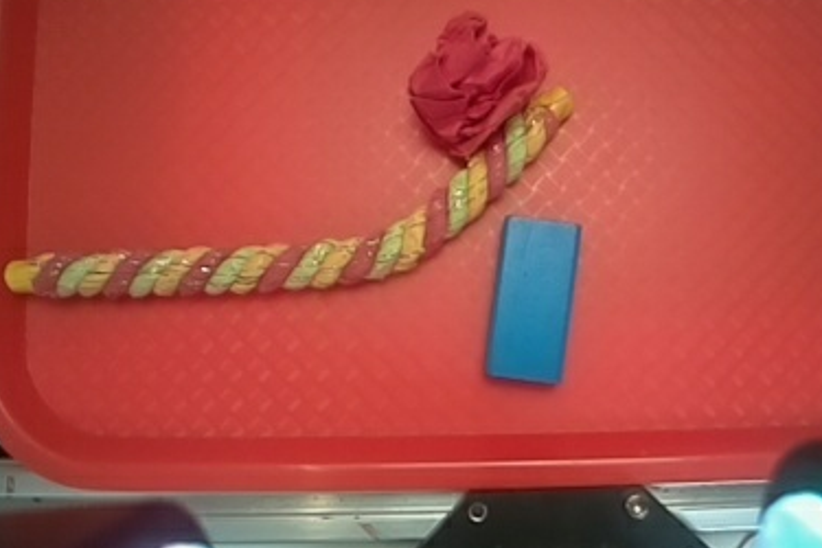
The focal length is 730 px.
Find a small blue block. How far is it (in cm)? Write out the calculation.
Pixel: (533, 303)
Edges: (523, 381), (543, 220)
Apparent span = √((543 - 523)² + (381 - 220)²) = 162 px
Actual span ≈ 6.0 cm
Distance from the camera = focal length · actual span / apparent span = 730 · 6.0 / 162 = 27.0 cm
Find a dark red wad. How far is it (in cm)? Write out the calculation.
Pixel: (476, 84)
Edges: (423, 126), (512, 37)
Apparent span = √((512 - 423)² + (126 - 37)²) = 126 px
Actual span ≈ 4.5 cm
Distance from the camera = focal length · actual span / apparent span = 730 · 4.5 / 126 = 26.1 cm
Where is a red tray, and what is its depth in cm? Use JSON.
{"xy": [781, 20], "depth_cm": 28.7}
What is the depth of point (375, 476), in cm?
26.5
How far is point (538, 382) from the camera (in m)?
0.277
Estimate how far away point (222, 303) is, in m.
0.277
